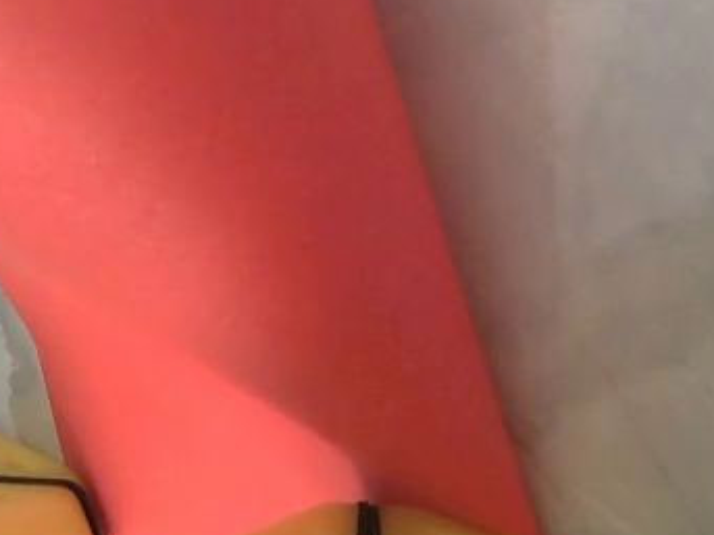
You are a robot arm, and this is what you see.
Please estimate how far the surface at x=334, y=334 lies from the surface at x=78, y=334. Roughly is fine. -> 56 mm
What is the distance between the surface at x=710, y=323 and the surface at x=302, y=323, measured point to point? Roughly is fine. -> 39 mm
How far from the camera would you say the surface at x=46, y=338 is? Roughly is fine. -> 132 mm
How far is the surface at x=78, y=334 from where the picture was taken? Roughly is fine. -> 122 mm
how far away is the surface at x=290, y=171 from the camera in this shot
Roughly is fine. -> 77 mm
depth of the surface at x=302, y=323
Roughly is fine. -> 84 mm
